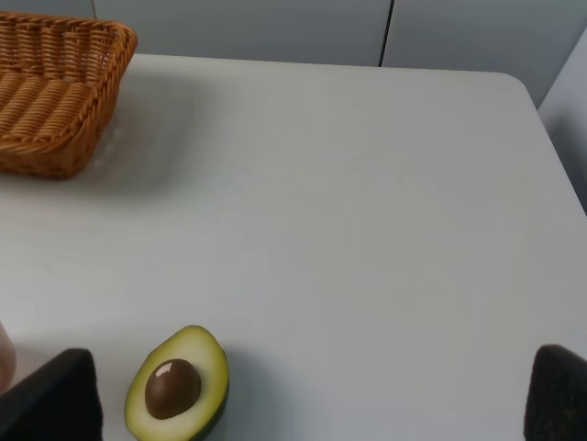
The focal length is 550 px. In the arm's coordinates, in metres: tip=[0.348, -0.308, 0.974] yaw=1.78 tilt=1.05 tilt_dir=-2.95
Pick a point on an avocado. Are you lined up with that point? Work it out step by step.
Avocado: pixel (178, 390)
Going straight down, the gripper lands: below the image
Gap right in the image ≈ -0.067 m
Gap up in the image ≈ 0.079 m
Image right, in the arm's axes = (cos(yaw), sin(yaw)) = (cos(1.78), sin(1.78)) = (-0.208, 0.978)
Image up, in the arm's axes = (-sin(yaw), cos(yaw)) = (-0.978, -0.208)
Move = gap right × image right + gap up × image up = -0.067 × (-0.208, 0.978) + 0.079 × (-0.978, -0.208) = (-0.063, -0.082) m
Goal = tip + move = (0.348, -0.308) + (-0.063, -0.082) = (0.285, -0.390) m
Distance to move = √((-0.063)² + (-0.082)²) = 0.103 m
Lined up (within 0.02 m)? 0.103 ≥ 0.02, so no
